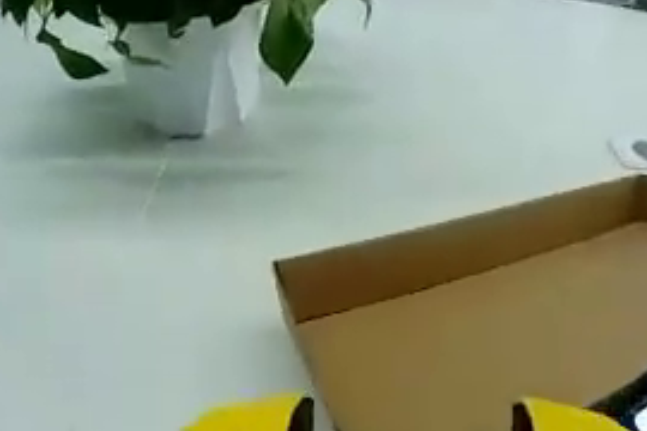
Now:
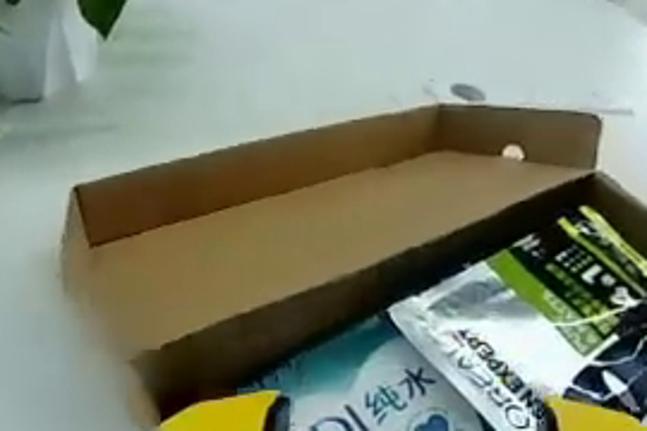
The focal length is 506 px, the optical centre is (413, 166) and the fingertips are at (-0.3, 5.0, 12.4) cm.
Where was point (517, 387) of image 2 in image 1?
out of view
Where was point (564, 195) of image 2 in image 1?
out of view
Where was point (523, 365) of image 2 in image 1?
out of view
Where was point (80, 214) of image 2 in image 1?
[283, 290]
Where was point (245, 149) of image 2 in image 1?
[464, 225]
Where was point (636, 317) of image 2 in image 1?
out of view
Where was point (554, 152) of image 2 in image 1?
out of view
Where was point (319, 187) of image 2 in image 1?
[529, 263]
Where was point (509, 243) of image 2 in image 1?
out of view
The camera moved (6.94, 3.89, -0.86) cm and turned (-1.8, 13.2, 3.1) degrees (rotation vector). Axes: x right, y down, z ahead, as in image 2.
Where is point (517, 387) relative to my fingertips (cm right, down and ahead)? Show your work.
Same point in image 1: out of view, so can't triangulate
Depth ≈ 20.2 cm
Right of the camera ≈ 4.5 cm
Down from the camera ≈ 9.6 cm
From the fingertips = (right, down, depth) - fingertips = (4.5, 9.6, 20.2) - (-0.3, 5.0, 12.4) = (4.8, 4.6, 7.8) cm
Between the fingers? no
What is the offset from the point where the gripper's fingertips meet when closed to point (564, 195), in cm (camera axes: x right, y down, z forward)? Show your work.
Same point in image 1: out of view, so can't triangulate
Depth ≈ 30.0 cm
Right of the camera ≈ 9.2 cm
Down from the camera ≈ 1.7 cm
From the fingertips = (right, down, depth) - fingertips = (9.2, 1.7, 30.0) - (-0.3, 5.0, 12.4) = (9.5, -3.3, 17.6) cm
Between the fingers? no
